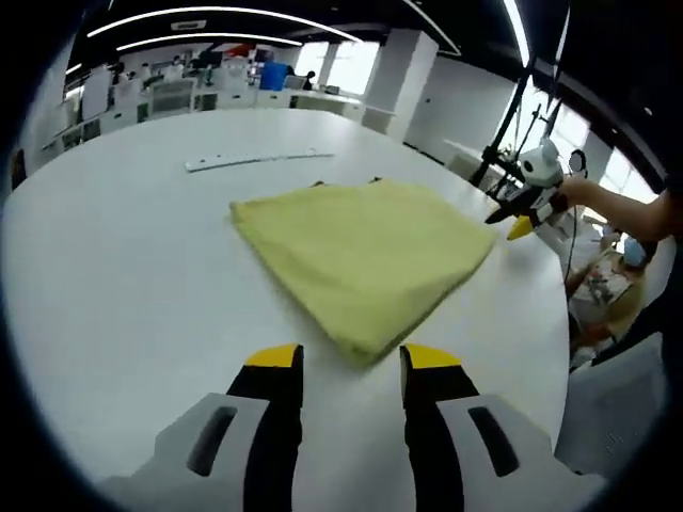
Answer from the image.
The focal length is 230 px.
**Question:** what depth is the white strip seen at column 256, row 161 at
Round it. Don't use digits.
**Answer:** thirty-three centimetres

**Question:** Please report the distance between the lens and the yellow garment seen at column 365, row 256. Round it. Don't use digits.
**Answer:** twenty-two centimetres

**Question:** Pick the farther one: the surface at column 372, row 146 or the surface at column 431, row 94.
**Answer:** the surface at column 431, row 94

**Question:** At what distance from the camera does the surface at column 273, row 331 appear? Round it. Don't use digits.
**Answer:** fourteen centimetres

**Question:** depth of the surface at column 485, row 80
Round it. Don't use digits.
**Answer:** three hundred fifteen centimetres

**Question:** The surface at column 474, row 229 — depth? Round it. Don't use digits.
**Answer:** thirty-six centimetres

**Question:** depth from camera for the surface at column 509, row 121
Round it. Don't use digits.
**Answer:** sixty-one centimetres

